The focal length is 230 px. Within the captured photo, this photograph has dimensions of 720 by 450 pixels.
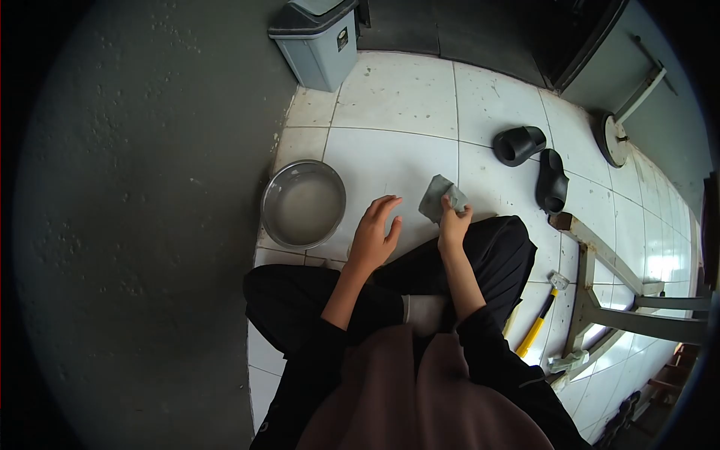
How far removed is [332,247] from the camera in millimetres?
621

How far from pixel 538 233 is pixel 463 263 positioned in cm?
40.8

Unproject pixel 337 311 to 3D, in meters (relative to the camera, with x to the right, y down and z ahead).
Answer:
(-0.046, 0.128, 0.356)

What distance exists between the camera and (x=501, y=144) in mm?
581

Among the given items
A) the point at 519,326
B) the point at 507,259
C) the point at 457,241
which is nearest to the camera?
the point at 457,241

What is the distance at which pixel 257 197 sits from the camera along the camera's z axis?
1.993ft

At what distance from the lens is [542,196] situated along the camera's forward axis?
0.542m

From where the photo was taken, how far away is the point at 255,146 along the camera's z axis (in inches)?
21.45

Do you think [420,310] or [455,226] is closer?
[455,226]

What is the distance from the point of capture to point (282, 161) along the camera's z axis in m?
0.666

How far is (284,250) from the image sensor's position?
0.629 m

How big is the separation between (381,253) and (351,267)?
54mm

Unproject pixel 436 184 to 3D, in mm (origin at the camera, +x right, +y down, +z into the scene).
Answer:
(148, -98, 465)

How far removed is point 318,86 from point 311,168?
0.304 m

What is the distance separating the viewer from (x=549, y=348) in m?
0.508

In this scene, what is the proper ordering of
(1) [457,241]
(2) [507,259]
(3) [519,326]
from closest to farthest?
1. (1) [457,241]
2. (2) [507,259]
3. (3) [519,326]

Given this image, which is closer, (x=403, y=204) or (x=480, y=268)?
(x=480, y=268)

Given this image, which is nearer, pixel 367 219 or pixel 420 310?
pixel 367 219

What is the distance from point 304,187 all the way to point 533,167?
28.59 inches

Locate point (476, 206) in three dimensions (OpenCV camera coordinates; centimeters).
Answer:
(31.1, -7.0, 59.6)

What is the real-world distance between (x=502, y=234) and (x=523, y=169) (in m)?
0.321

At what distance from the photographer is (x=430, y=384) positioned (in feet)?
0.855

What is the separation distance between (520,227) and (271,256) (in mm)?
665
